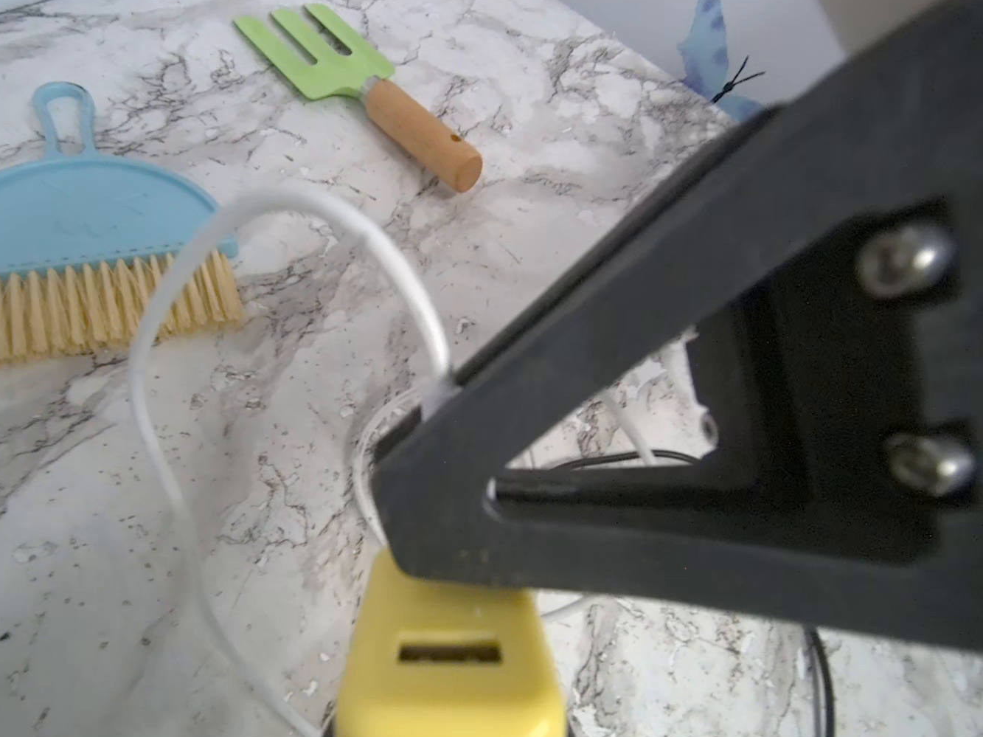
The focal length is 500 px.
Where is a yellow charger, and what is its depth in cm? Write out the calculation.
Pixel: (450, 715)
Endpoints: (338, 707), (563, 707)
Size in pixels = 563 − 338 = 225 px
Real size ≈ 2.6 cm
Distance from the camera = focal length × real size ÷ size in pixels = 500 × 2.6 ÷ 225 = 5.8 cm
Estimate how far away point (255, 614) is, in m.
0.178
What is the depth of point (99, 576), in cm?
17.2
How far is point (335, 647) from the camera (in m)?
0.179
